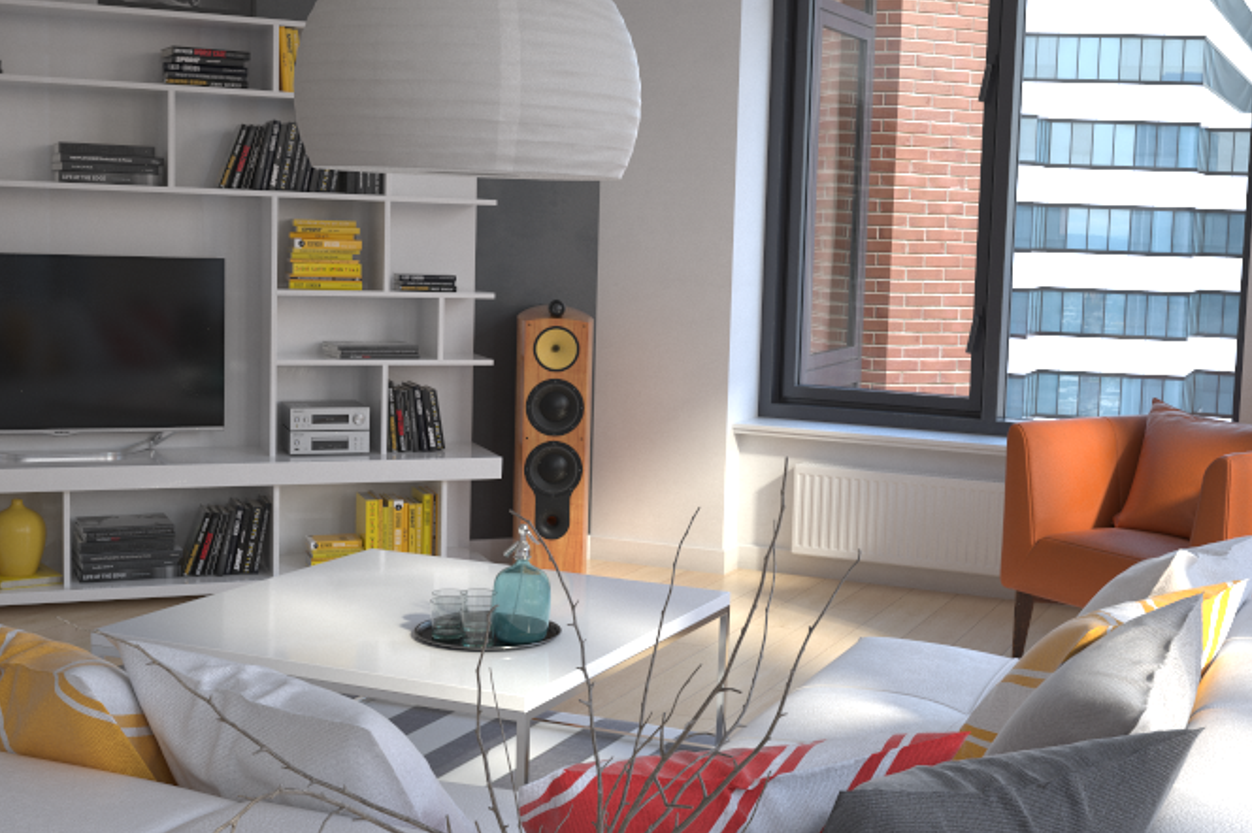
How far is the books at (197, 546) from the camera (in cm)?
600.3
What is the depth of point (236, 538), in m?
6.018
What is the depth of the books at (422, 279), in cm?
630.8
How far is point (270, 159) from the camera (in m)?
6.006
